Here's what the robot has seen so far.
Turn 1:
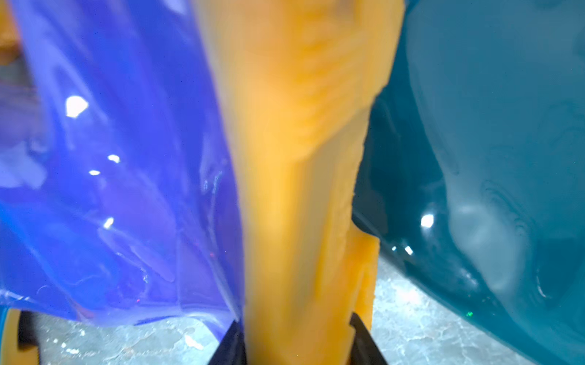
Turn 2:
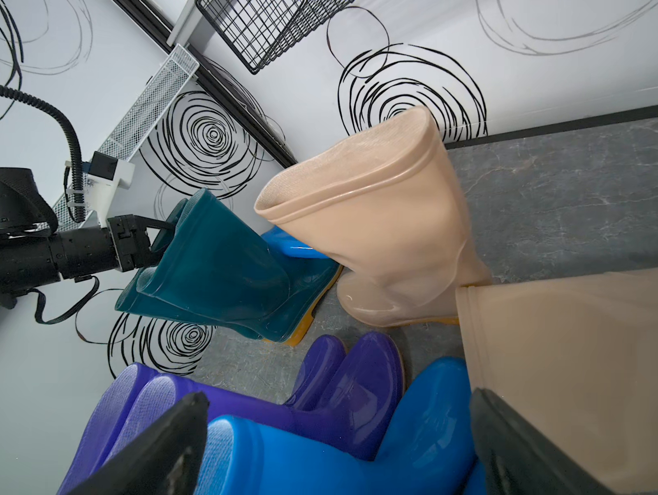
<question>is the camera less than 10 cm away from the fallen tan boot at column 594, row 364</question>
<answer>no</answer>
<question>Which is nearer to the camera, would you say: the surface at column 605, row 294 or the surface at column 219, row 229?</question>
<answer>Closer: the surface at column 605, row 294</answer>
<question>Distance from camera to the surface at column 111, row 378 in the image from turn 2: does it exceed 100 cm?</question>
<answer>no</answer>
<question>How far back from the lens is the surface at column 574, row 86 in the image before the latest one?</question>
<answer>Roughly 10.7 cm from the viewpoint.</answer>
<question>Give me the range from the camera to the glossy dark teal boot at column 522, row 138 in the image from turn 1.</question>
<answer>The glossy dark teal boot at column 522, row 138 in the image from turn 1 sits about 11.3 cm away.</answer>
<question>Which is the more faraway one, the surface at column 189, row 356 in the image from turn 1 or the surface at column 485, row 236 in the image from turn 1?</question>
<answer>The more distant is the surface at column 189, row 356 in the image from turn 1.</answer>
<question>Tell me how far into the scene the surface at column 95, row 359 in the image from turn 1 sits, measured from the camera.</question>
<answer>It's roughly 21.2 cm from the lens.</answer>
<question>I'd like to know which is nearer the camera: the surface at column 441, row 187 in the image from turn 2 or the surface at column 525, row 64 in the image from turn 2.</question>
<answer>The closer one is the surface at column 441, row 187 in the image from turn 2.</answer>
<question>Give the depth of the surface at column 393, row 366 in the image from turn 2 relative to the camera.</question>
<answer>That's 34.7 cm.</answer>
